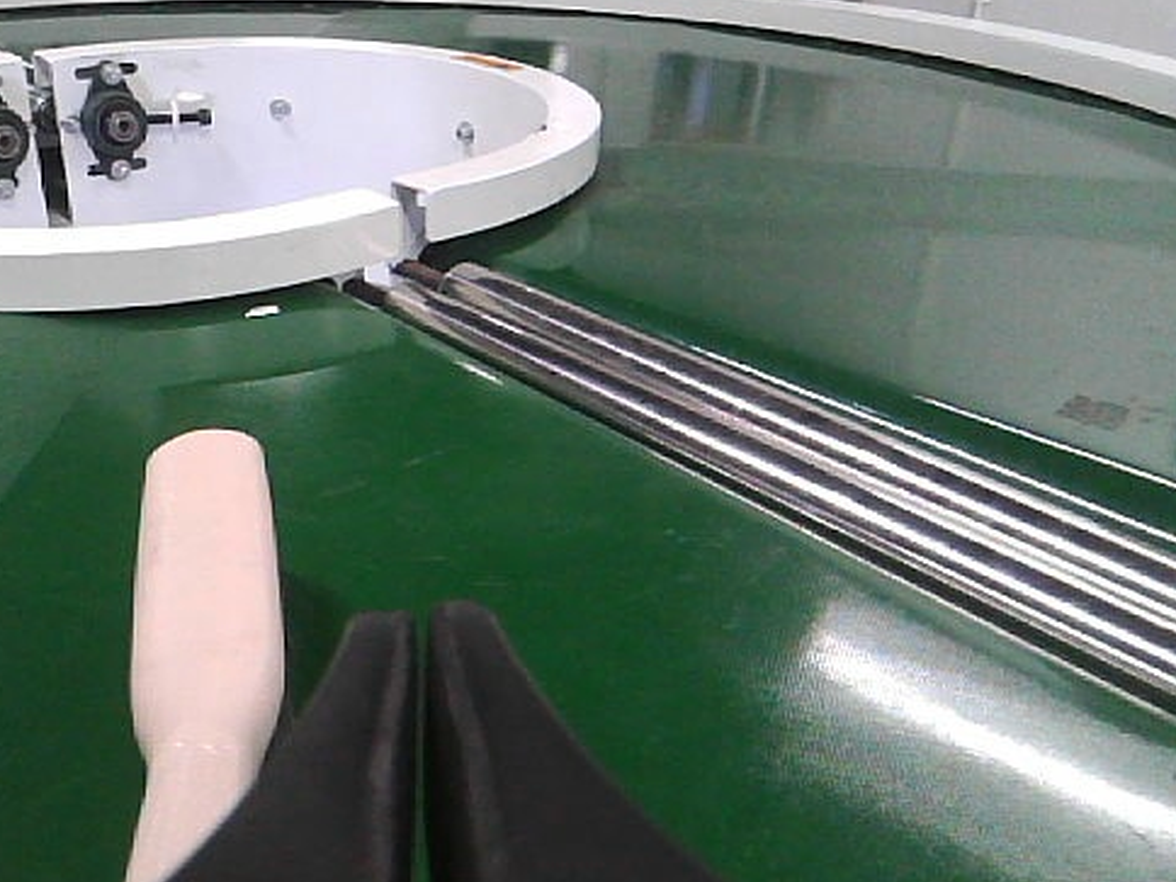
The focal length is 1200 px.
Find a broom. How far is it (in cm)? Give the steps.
Pixel: (205, 630)
Edge pixels: (129, 670), (282, 677)
Size in the image = sqrt((282 - 129)^2 + (677 - 670)^2) = 153 px
Physical size ≈ 4.1 cm
Distance = focal length * physical size / size in the image = 1200 * 4.1 / 153 = 32.2 cm
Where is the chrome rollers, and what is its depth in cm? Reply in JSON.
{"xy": [800, 462], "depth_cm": 50.4}
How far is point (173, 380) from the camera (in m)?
0.59
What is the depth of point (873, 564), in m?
0.43
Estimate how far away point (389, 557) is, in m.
0.45
